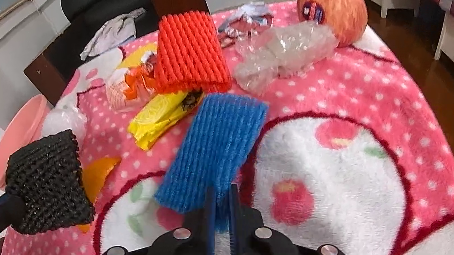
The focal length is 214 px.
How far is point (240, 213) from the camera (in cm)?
9.5
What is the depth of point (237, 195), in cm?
11.1
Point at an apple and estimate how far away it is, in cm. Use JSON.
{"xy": [334, 10], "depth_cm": 15.7}
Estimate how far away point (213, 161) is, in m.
0.14
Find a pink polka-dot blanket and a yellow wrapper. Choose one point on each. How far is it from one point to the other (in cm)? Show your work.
Pink polka-dot blanket: pixel (375, 102), depth ~ 14.4 cm
Yellow wrapper: pixel (159, 117), depth ~ 17.8 cm
Offset in the image plane ~ 18.4 cm
Depth offset = 17.8 - 14.4 = 3.4 cm
Straight-line distance = sqrt(offset in the image plane**2 + depth offset**2) = sqrt(18.4**2 + 3.4**2) = 18.7 cm
